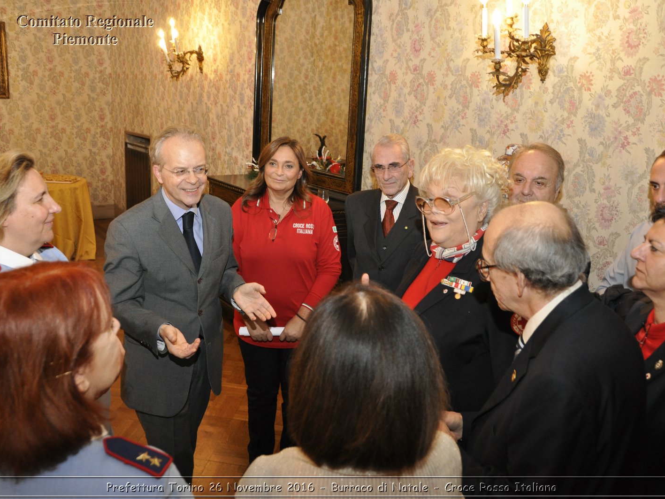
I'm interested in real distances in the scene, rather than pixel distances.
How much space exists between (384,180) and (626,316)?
1531 mm

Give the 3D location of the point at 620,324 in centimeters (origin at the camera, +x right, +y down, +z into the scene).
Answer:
(77, 20, 147)

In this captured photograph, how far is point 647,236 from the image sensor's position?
1779 millimetres

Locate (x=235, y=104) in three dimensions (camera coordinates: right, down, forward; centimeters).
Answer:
(-108, -162, 619)

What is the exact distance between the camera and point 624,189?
288 cm

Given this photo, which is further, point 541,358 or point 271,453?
point 271,453

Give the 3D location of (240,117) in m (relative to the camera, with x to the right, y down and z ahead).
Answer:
(-1.01, -1.46, 6.11)

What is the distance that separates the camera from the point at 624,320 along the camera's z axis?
2.10 metres

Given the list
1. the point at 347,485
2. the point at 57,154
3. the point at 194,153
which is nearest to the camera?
the point at 347,485

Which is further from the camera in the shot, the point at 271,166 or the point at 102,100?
the point at 102,100

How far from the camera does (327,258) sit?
121 inches

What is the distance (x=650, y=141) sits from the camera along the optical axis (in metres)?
2.74

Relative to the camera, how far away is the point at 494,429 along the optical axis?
1.50 metres

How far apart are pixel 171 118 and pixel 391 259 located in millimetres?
5728

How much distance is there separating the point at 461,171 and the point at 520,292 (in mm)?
705

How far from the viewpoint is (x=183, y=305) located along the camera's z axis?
231 centimetres

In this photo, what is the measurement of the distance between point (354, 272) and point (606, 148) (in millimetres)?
1514

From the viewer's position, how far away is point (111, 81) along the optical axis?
942 centimetres

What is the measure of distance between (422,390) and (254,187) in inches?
85.5

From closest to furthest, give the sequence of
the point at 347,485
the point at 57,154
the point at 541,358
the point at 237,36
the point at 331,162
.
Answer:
the point at 347,485, the point at 541,358, the point at 331,162, the point at 237,36, the point at 57,154

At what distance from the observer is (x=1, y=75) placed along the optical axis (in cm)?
849

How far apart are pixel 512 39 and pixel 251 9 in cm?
335

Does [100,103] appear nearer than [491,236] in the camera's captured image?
No
